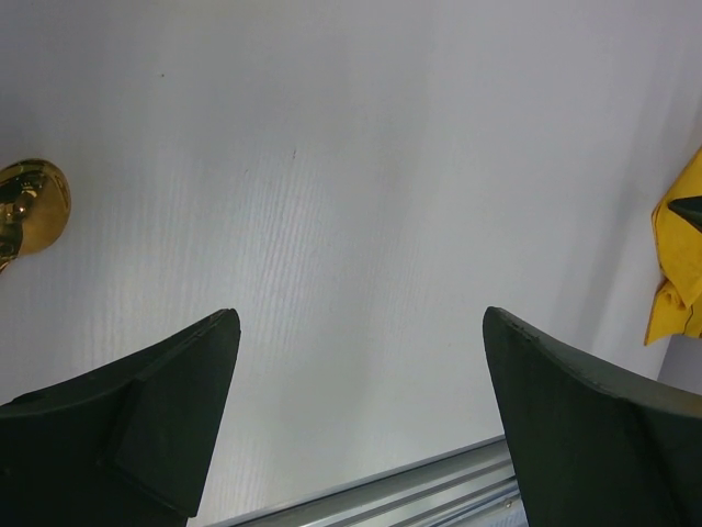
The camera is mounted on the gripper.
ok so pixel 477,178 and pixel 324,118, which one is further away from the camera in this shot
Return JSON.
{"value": "pixel 477,178"}

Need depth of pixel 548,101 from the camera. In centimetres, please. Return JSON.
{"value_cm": 39.4}

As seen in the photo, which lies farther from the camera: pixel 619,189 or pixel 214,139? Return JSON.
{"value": "pixel 619,189"}

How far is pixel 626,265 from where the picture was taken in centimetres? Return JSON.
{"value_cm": 56.5}

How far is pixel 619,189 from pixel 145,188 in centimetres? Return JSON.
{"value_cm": 50.9}

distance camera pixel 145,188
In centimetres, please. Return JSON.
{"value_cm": 23.2}

